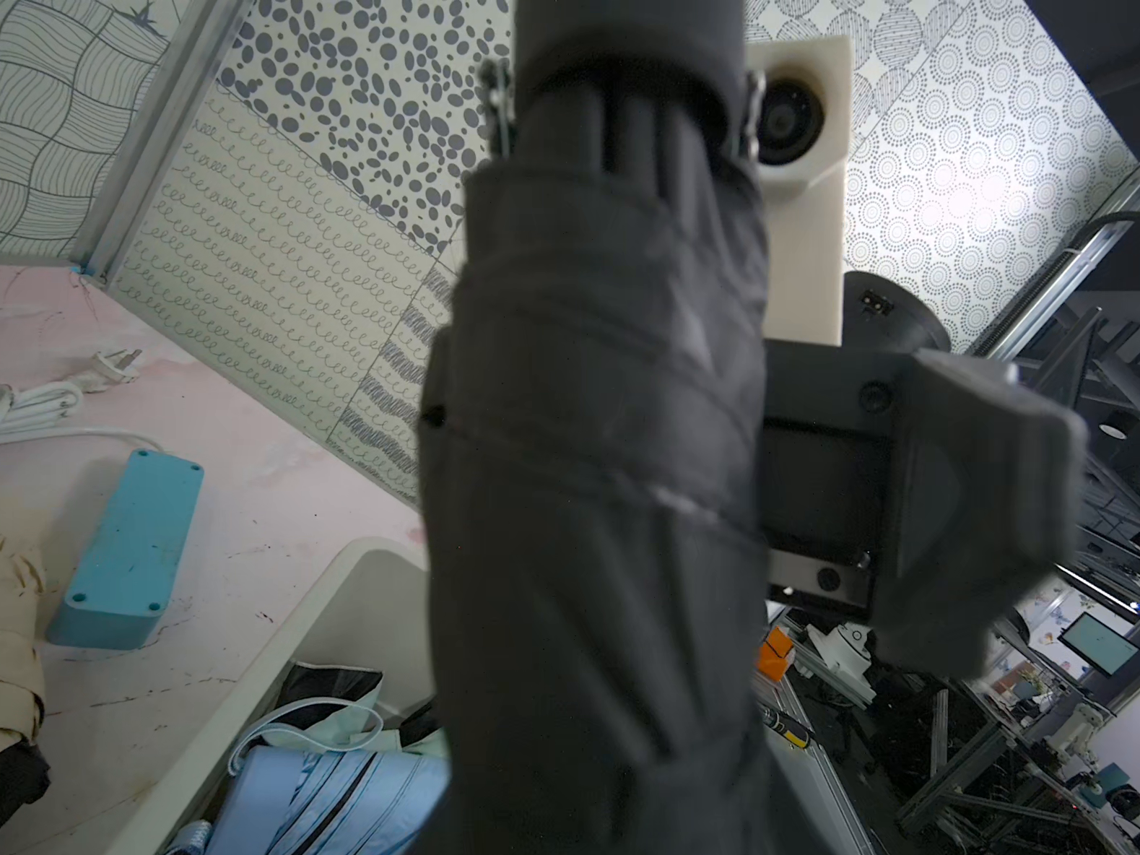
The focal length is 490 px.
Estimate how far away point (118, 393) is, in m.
0.472
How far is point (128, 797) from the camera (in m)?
0.268
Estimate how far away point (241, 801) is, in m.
0.216
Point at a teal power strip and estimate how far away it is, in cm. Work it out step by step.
Position in the image: (130, 547)
Endpoints: (92, 648), (183, 459)
Size in pixels = √((183 - 92)² + (648 - 459)²) = 210 px
True size ≈ 15.5 cm
Distance from the camera = focal length · true size / size in pixels = 490 · 15.5 / 210 = 36.2 cm
